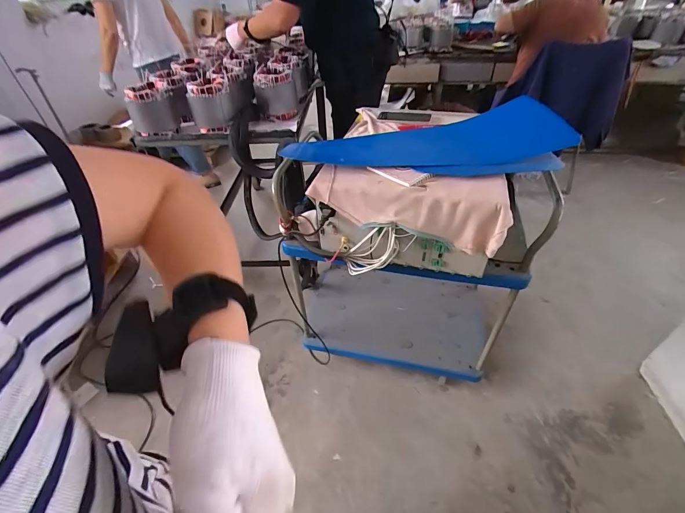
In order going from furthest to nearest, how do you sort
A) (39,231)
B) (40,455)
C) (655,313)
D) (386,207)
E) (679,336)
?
(655,313) → (679,336) → (386,207) → (39,231) → (40,455)

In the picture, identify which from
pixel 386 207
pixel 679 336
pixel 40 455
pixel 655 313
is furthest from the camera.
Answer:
pixel 655 313

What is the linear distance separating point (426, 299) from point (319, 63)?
50.42 inches

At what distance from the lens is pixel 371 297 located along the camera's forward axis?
153.0 cm

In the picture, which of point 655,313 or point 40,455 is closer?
point 40,455

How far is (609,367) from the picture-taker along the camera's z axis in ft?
4.328

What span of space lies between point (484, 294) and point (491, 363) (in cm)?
32.7

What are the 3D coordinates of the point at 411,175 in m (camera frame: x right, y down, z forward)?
(0.163, -0.192, 0.798)

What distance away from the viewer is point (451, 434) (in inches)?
48.62

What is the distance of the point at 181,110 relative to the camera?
128.1 cm

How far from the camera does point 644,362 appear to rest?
1340 millimetres

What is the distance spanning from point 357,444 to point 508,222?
952 millimetres

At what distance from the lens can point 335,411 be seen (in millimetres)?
1297

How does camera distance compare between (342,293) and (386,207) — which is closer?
(386,207)

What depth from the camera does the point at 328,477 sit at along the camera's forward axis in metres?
1.149

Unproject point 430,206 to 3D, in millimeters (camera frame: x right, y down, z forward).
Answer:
(198, -112, 752)

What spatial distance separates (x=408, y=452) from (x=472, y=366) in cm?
38.8

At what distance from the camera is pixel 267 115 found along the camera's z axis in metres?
1.295

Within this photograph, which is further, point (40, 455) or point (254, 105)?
point (254, 105)

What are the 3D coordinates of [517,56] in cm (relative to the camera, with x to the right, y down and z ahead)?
(121.7, -139.0, 232.8)

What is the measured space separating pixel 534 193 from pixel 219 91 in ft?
7.616

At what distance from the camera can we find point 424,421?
49.95 inches

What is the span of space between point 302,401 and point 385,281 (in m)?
0.624
